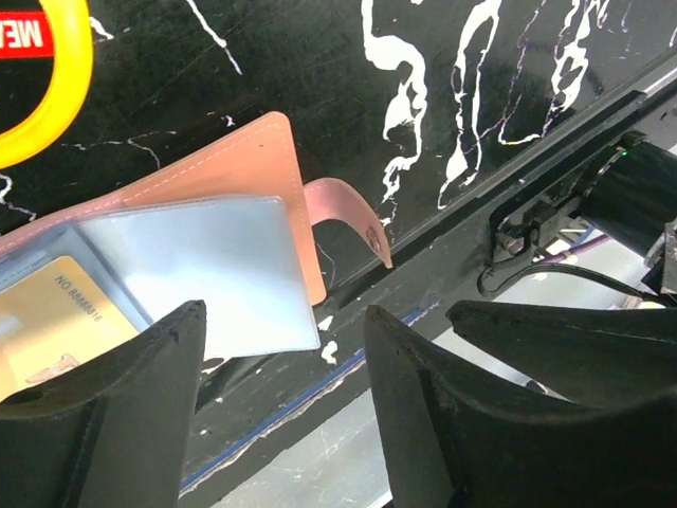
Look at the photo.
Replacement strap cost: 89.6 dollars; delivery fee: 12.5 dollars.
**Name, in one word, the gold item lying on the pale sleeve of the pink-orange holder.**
Card

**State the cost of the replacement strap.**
89.6 dollars

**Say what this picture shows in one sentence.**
A gripper's dark fingers are close to a pink-orange holder with a clear sleeve and a gold card, at the edge of a black marble-patterned surface.

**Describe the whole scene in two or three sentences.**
A black surface with white marble-like veins fills the upper part of the view, with part of a round yellow object with a red label at the upper left. A pink-orange holder with a strap, a clear sleeve and a gold card lies near the surface's edge, close to the dark gripper fingers. Black equipment with a cable is visible on the right, and a pale floor shows below.

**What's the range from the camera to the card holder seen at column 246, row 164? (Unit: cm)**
14.9 cm

